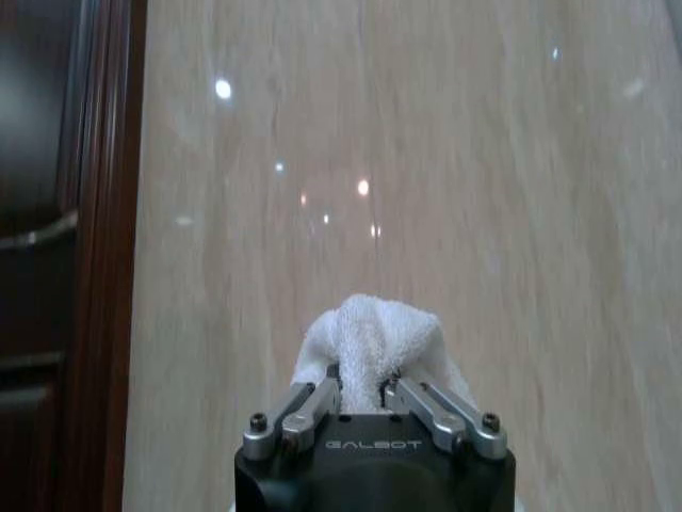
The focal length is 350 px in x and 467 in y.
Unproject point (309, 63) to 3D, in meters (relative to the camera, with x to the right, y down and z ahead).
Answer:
(-0.036, -0.152, 0.356)

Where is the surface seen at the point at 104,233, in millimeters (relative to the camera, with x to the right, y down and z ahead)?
(-234, -19, 334)

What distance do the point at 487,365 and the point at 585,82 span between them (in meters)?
0.208

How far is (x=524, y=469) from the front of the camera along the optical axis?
0.261 m

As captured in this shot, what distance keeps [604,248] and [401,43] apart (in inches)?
8.99

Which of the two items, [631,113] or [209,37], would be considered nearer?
[631,113]

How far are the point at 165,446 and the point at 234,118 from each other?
25.0 centimetres

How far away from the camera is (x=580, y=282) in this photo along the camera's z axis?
27.7cm

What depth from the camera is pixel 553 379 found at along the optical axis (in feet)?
0.882

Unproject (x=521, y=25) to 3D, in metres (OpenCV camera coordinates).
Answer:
(0.167, -0.165, 0.322)

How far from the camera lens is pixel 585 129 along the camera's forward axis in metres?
0.296

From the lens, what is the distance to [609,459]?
0.253m

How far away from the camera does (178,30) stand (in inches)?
15.47

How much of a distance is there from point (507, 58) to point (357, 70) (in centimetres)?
14.2

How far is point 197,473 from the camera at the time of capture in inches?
12.03

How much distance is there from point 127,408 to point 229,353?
0.354ft

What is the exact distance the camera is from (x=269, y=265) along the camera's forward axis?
32.7 centimetres

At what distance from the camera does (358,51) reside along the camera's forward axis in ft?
1.142

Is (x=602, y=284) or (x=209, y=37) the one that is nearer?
(x=602, y=284)

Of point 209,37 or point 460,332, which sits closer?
point 460,332

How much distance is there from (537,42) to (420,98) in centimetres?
11.3
